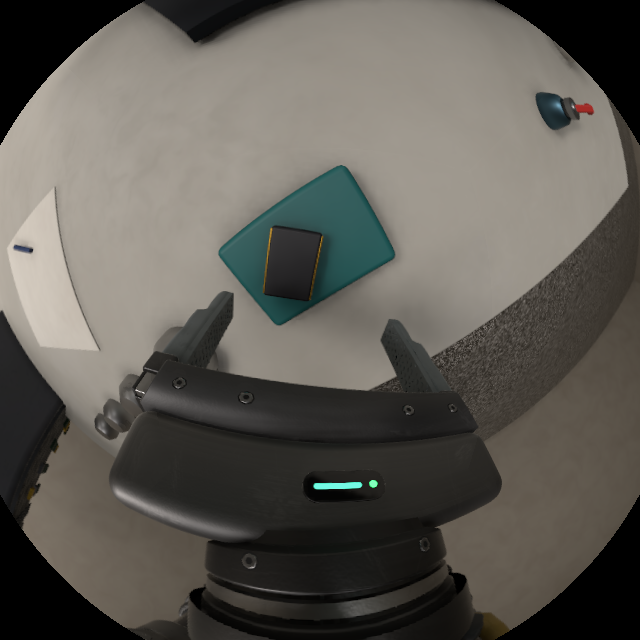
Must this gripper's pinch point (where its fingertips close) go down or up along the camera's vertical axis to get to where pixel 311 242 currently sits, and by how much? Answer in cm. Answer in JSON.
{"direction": "up", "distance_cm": 6.0}

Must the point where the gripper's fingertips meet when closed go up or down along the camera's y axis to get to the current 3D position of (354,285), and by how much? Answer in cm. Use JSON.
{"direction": "up", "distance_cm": 3.4}

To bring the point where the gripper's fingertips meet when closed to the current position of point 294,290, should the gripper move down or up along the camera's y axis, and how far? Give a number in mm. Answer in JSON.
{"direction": "up", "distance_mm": 24}

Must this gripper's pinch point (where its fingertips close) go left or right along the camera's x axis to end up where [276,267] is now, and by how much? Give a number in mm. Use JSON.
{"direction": "left", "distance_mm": 30}

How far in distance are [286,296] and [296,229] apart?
58 millimetres

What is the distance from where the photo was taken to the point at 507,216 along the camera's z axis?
0.592 feet

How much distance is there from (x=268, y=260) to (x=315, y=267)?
39 mm

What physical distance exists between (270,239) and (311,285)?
52mm

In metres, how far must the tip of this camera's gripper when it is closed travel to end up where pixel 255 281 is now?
0.076

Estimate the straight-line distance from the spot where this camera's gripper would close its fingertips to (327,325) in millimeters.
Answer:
95

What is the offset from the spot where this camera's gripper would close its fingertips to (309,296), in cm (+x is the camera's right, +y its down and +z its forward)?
(-0.3, -1.9, 3.8)

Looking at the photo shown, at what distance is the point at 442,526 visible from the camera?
1723 mm

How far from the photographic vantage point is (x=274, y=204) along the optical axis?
0.179 m

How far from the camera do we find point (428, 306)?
24.0 cm

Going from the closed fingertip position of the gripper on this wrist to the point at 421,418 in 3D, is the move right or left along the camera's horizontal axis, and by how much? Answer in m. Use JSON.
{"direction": "right", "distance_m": 0.038}

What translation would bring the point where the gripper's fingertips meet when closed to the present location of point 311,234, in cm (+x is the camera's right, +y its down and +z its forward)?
(-0.1, -6.6, 1.1)

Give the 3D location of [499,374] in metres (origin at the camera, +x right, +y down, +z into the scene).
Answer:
(1.674, 0.508, 1.524)

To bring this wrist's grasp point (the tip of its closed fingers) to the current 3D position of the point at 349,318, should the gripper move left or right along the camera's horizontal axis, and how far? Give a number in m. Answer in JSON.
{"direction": "right", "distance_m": 0.039}

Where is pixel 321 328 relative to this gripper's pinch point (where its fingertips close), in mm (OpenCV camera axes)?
(7, 11, 95)

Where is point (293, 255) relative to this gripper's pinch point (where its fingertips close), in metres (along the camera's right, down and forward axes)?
(-0.016, -0.051, 0.019)
